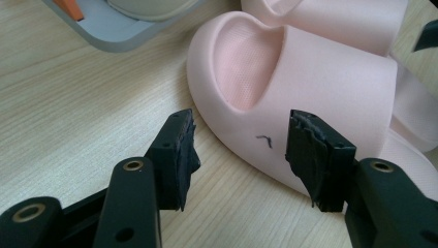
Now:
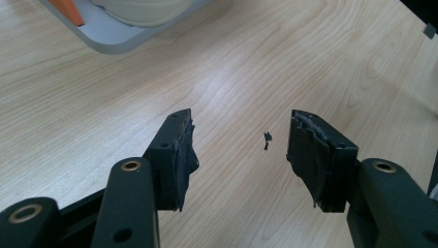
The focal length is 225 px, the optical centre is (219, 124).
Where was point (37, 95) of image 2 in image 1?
[33, 102]
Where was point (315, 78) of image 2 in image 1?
hidden
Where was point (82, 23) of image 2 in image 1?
[81, 17]
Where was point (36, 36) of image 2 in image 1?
[29, 32]
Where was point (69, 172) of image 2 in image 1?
[73, 190]
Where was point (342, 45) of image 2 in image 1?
hidden
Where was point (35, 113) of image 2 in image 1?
[32, 123]
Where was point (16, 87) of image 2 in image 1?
[8, 93]
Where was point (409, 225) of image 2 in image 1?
on the gripper
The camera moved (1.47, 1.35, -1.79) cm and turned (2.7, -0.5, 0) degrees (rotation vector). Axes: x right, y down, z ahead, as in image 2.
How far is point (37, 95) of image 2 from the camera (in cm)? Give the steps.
Same point in image 1: (33, 102)
Lens distortion: small
With the camera's turn undone = (33, 102) rotated by (-2.7, 0.5, 0) degrees = (37, 113)
Shift in y = 113 - 95 = 18 px
Pixels from centre = 113 - 124 = -11 px
Depth = (focal length * move down - pixels from centre * move ahead) / shift = (225 * 1.35 - (-11) * (-1.79)) / 18 = (303.75 - 19.69) / 18 = 284.06 / 18 = 15.8 cm
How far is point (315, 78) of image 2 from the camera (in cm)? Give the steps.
Same point in image 1: hidden, so can't triangulate
Depth ~ 26.7 cm
